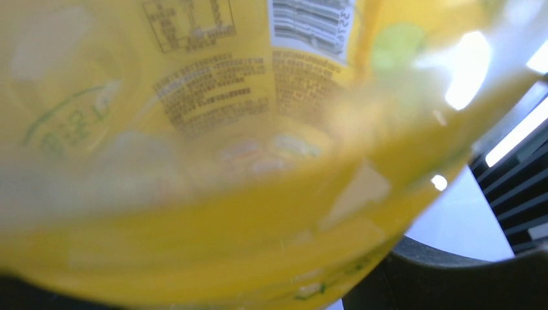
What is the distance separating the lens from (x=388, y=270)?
0.067 metres

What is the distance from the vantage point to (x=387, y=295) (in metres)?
0.069

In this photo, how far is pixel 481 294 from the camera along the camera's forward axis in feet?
0.139

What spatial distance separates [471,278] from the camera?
44mm

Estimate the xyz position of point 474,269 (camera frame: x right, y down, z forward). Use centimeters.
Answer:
(3.2, 1.8, 4.3)

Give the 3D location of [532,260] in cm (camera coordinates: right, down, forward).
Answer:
(3.2, 1.3, 3.4)

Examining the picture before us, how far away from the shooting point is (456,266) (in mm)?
44

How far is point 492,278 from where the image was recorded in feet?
0.131

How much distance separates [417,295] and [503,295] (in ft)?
0.069

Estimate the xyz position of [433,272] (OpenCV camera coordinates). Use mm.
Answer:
(29, 20, 49)

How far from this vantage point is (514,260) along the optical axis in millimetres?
37

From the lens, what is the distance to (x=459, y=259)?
4.2 cm

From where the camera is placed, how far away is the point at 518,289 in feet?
0.118
